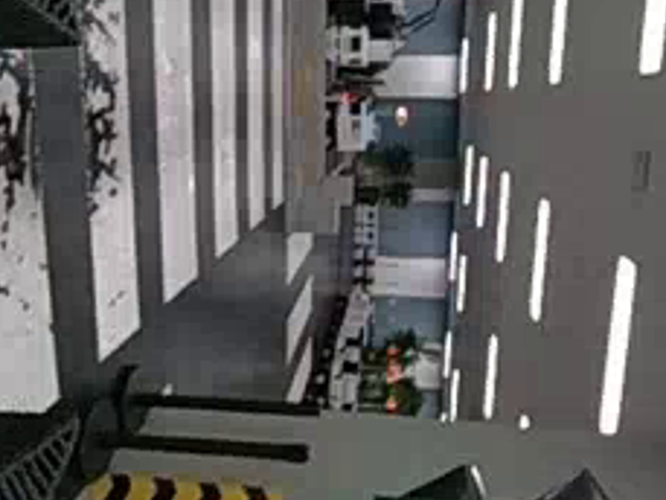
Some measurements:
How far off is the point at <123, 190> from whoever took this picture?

About 275 cm.

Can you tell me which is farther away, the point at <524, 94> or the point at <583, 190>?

The point at <524, 94>.

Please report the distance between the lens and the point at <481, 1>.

About 1126 cm.

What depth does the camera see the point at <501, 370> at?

About 816 cm.

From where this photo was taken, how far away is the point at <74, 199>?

About 232 cm.

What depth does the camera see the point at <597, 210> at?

About 473 cm.

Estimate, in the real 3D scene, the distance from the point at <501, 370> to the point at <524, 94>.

About 346 cm.

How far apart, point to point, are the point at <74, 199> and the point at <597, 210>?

About 380 cm.

